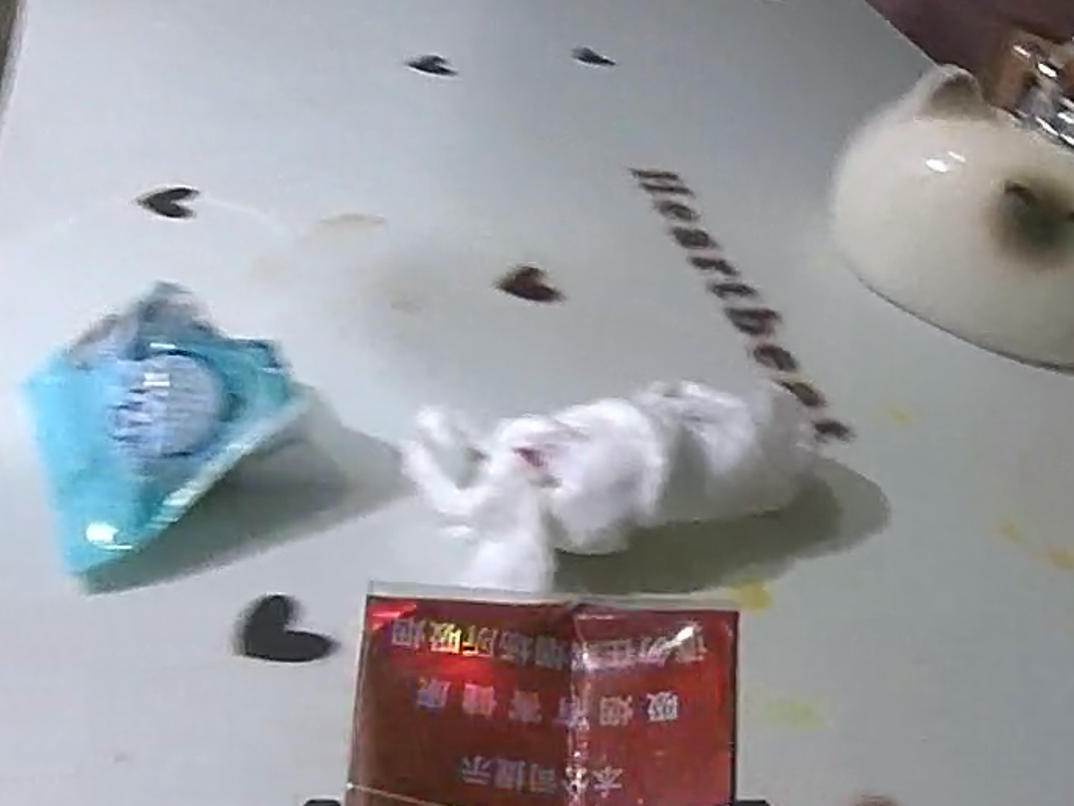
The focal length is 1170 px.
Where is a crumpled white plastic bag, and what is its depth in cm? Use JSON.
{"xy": [621, 466], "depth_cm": 36.9}
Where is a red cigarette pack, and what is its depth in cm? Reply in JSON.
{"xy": [543, 794], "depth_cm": 14.6}
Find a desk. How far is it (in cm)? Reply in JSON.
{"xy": [387, 155], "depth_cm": 56.7}
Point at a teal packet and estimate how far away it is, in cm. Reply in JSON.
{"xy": [153, 420], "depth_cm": 35.0}
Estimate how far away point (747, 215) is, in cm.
59.6
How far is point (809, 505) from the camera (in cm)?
44.5
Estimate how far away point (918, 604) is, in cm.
42.1
